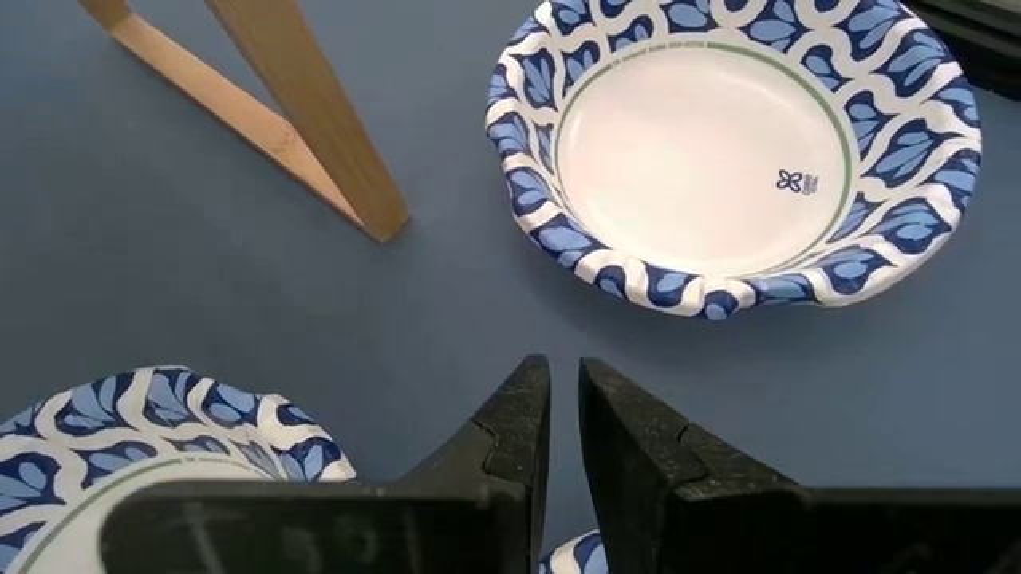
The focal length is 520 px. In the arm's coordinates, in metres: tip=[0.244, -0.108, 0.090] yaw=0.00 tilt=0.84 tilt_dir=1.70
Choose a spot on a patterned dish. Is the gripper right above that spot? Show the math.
Patterned dish: pixel (736, 137)
Going straight down, the gripper lands at: (584, 453)
Error right in the image ≈ 0.080 m
Error up in the image ≈ 0.140 m
Image right, in the arm's axes = (cos(yaw), sin(yaw)) = (cos(0.00), sin(0.00)) = (1.000, 0.000)
Image up, in the arm's axes = (-sin(yaw), cos(yaw)) = (0.000, 1.000)
Move = error right × image right + error up × image up = 0.080 × (1.000, 0.000) + 0.140 × (0.000, 1.000) = (0.080, 0.140) m
New position = tip + move = (0.244, -0.108) + (0.080, 0.140) = (0.324, 0.032) m
Length of the move = √(0.080² + 0.140²) = 0.161 m
Lined up (within 0.02 m)? 0.161 ≥ 0.02, so no
